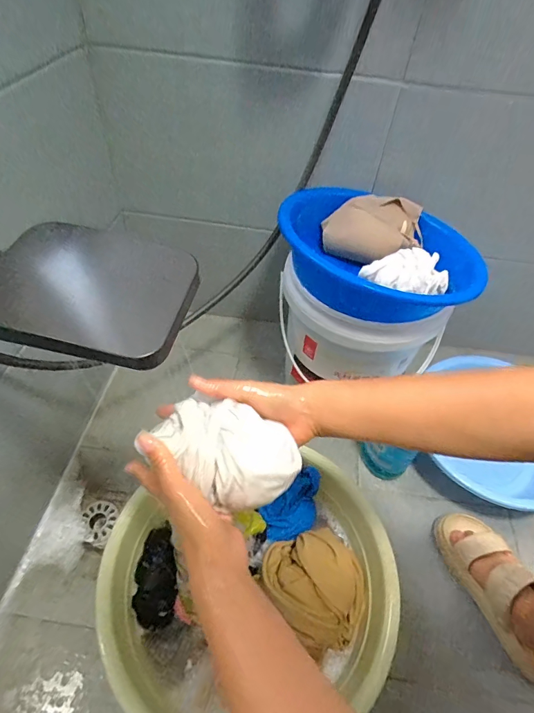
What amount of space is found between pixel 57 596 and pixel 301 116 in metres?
0.892

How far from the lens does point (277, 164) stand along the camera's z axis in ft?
2.499

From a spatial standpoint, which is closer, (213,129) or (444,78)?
(444,78)

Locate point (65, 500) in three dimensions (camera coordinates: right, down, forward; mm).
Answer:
(-374, 266, 739)

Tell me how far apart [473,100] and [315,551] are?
742 mm

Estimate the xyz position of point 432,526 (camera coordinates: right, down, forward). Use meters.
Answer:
(0.304, 0.312, 0.733)

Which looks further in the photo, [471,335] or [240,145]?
[471,335]

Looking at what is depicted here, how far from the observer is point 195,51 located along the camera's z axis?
0.614m

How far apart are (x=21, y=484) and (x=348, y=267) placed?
0.682 metres

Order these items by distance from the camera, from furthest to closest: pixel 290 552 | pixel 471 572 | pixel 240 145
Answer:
pixel 240 145, pixel 471 572, pixel 290 552

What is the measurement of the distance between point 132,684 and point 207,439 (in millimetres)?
332

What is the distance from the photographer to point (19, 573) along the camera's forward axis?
0.654 metres

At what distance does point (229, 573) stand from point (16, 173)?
0.801 m

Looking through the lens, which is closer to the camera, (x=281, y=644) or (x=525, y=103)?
(x=281, y=644)

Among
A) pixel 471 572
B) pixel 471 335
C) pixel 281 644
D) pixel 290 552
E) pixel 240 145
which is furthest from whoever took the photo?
pixel 471 335

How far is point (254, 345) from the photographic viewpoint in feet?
3.290

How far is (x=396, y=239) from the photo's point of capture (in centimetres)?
71.4

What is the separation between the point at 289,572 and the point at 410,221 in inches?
24.08

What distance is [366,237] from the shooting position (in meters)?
0.726

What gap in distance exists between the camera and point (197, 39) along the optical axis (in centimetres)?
60.1

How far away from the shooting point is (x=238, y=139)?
0.727 m

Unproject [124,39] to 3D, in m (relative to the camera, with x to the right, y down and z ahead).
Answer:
(-0.219, -0.489, 0.616)

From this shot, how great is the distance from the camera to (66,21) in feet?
1.971
